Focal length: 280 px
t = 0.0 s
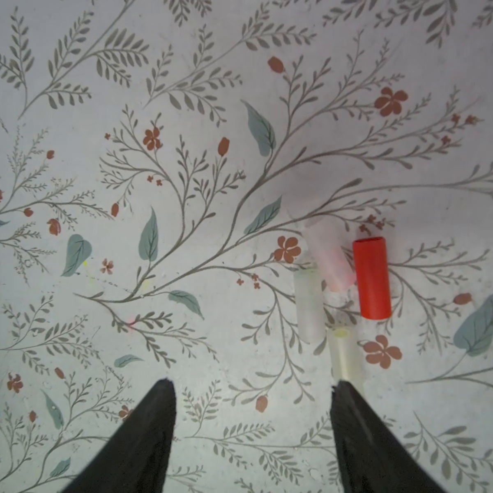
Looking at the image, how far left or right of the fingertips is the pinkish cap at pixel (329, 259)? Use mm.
45 right
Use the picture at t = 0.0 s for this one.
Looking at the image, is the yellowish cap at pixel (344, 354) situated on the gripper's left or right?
right
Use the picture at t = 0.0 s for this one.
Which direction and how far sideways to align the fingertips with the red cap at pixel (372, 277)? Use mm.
61 right
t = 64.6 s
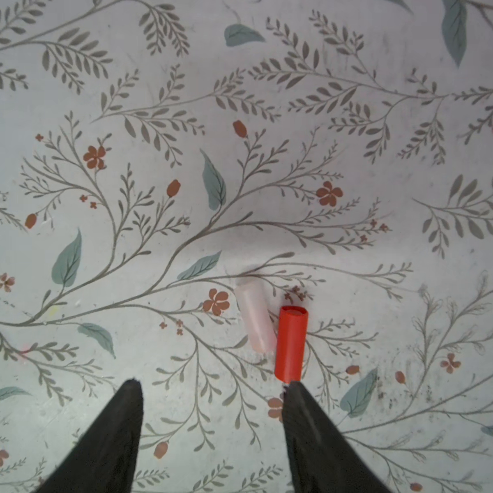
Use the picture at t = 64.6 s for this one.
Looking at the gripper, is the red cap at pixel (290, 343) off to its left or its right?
right
